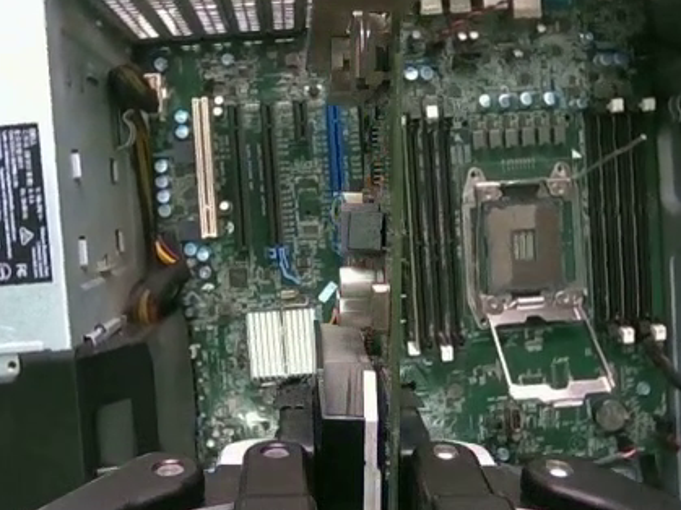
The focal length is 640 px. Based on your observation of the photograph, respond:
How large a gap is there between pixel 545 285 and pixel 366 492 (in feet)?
1.068

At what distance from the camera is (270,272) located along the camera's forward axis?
15.99 inches

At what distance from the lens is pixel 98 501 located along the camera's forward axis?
0.092m

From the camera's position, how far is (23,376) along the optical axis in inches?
10.10

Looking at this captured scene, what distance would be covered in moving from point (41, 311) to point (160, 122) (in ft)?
0.564

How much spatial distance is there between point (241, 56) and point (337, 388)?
0.312 m

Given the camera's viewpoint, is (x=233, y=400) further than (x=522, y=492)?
Yes

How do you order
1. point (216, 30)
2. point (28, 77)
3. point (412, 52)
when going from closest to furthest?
point (28, 77) < point (216, 30) < point (412, 52)

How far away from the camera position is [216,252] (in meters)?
0.402

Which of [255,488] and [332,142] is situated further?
[332,142]

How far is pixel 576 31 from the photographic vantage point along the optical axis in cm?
40.8

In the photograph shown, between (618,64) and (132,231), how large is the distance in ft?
1.056

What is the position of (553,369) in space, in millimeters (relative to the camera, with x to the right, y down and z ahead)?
(138, 74, 426)

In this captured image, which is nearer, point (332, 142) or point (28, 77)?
point (28, 77)

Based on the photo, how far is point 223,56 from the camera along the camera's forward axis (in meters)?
0.392

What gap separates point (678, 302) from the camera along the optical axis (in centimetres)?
41.5

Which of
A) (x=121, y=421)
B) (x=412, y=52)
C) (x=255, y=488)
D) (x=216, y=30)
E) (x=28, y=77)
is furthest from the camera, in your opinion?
(x=412, y=52)

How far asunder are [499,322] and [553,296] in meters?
0.041

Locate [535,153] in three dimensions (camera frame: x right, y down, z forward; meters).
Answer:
(0.125, -0.065, 0.412)

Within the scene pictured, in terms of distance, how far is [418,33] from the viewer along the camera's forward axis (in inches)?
15.46

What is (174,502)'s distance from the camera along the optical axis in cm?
9.6

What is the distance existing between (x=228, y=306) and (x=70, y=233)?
0.497 feet

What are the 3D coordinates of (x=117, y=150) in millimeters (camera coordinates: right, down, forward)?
(-124, -58, 347)
